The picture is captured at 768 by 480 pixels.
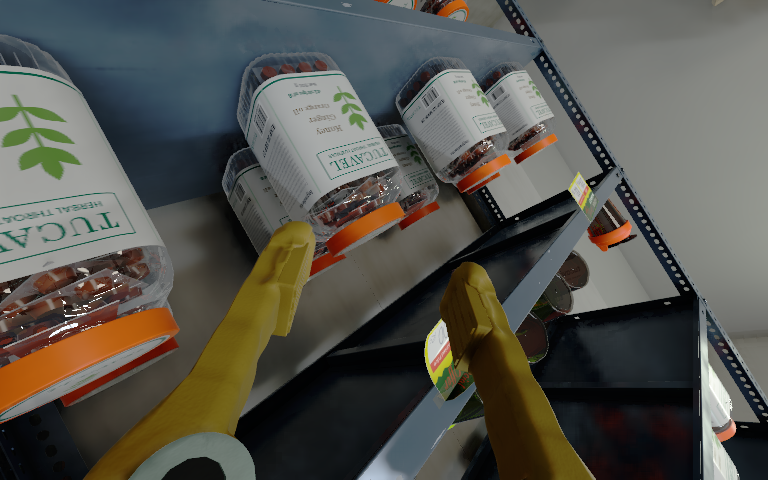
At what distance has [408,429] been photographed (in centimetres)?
21.6

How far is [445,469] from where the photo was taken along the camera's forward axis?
0.731 metres

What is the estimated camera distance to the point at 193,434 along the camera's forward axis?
0.167 feet

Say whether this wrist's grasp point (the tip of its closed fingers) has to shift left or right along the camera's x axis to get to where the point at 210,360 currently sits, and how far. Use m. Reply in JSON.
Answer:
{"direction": "left", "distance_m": 0.036}

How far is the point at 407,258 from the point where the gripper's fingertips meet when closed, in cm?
77.8

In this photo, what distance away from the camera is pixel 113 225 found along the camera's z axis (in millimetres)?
204

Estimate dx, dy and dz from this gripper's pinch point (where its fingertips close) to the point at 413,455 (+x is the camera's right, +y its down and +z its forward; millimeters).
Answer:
(22, 135, 76)

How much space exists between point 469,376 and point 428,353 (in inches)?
1.94

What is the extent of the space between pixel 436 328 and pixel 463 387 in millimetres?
56

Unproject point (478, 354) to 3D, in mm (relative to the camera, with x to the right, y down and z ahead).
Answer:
(32, 39, 104)

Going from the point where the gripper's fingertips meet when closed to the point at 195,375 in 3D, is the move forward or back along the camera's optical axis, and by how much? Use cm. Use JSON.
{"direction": "back", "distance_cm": 7.3}

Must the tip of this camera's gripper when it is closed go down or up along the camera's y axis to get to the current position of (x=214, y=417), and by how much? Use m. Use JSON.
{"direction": "down", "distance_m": 0.018}

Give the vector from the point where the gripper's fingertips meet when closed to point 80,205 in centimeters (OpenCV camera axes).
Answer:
(-19.5, -3.7, 6.2)

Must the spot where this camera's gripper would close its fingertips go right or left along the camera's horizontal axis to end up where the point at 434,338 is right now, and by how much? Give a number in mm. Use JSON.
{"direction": "right", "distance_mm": 42}

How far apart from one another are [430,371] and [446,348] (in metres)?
0.027

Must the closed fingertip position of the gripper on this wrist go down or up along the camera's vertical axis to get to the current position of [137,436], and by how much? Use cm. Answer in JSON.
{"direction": "down", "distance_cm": 1.8}

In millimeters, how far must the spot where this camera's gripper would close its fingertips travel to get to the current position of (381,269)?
709

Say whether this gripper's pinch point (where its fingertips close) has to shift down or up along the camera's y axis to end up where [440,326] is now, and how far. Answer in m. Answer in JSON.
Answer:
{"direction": "down", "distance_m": 0.055}

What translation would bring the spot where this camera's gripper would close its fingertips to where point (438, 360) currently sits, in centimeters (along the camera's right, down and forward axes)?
(4.6, 8.4, 11.5)

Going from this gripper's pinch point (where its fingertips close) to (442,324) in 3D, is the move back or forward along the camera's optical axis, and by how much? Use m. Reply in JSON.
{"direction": "forward", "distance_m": 0.115}
